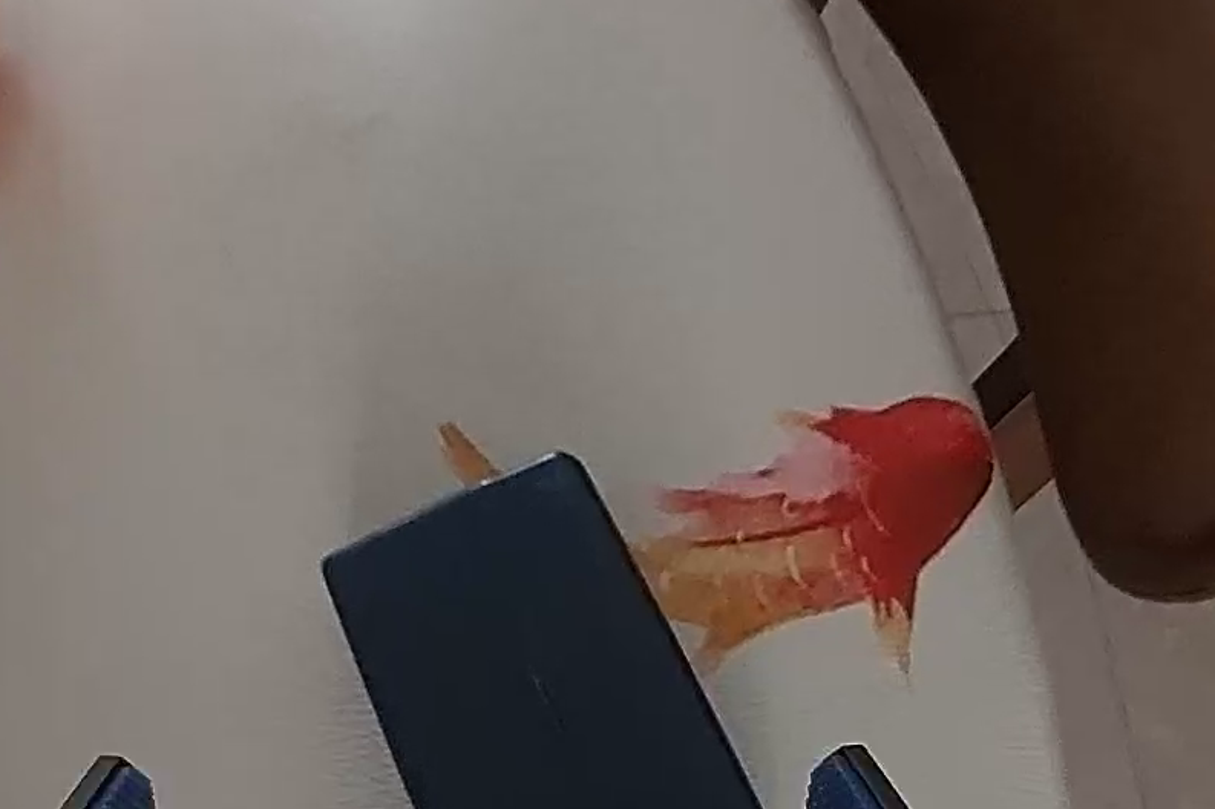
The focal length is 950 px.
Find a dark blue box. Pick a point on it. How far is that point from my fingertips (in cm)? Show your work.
Where the fingertips would meet: pixel (485, 780), depth ≈ 12.9 cm
Dark blue box: pixel (561, 731), depth ≈ 15.2 cm
Ahead = object depth − fingertip depth = 15.2 − 12.9 = 2.3 cm
Right of the fingertips ≈ 1.3 cm
Down from the fingertips ≈ -0.2 cm
Total distance = √(ahead² + right² + down²) = √(2.3² + 1.3² + (-0.2)²) = 2.6 cm
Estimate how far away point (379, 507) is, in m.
0.194
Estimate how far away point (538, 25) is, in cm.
25.9
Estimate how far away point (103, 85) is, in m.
0.275
